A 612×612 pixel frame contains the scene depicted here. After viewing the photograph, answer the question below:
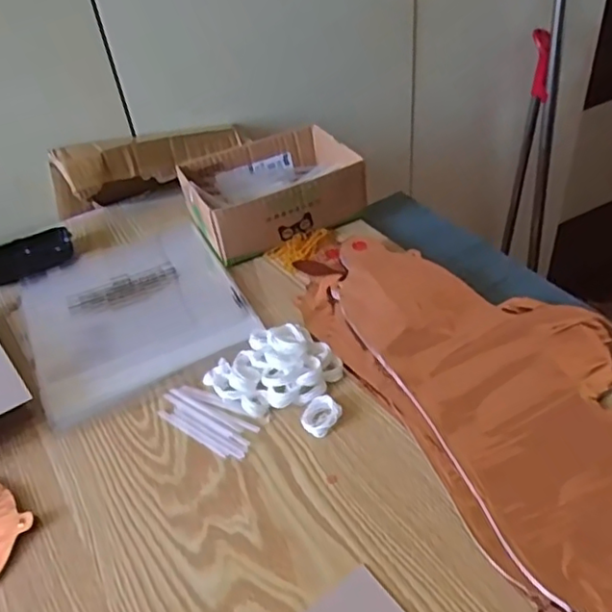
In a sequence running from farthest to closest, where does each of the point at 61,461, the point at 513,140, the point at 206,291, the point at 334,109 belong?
the point at 513,140 → the point at 334,109 → the point at 206,291 → the point at 61,461

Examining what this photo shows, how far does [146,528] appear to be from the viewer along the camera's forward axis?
0.438 metres

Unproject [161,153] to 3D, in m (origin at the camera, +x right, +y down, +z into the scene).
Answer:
(-0.183, -0.193, 0.769)

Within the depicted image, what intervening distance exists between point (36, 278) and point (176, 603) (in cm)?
42.7

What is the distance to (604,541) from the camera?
0.393 metres

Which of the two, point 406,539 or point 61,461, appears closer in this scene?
point 406,539

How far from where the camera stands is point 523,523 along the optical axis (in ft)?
1.338

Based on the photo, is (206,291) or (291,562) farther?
(206,291)

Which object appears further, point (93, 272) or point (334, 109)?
point (334, 109)

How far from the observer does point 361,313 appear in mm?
574

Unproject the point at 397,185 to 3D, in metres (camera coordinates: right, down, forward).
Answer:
(0.163, -0.214, 1.074)

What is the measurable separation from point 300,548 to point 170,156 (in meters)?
0.534

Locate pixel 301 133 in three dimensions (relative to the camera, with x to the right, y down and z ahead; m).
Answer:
(-0.005, -0.215, 0.757)

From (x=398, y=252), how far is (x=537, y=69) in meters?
0.651

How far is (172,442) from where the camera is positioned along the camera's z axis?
494mm

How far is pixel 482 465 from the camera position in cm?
44.4

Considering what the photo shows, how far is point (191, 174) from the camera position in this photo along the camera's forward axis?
717 mm

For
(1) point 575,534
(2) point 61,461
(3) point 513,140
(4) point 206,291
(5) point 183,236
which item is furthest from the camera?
(3) point 513,140

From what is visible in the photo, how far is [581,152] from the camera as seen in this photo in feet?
6.223

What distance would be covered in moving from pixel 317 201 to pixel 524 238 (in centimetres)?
74.0

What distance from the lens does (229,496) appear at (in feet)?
1.477

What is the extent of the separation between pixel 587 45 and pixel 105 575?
1.300 meters

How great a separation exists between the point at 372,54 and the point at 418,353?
23.03 inches
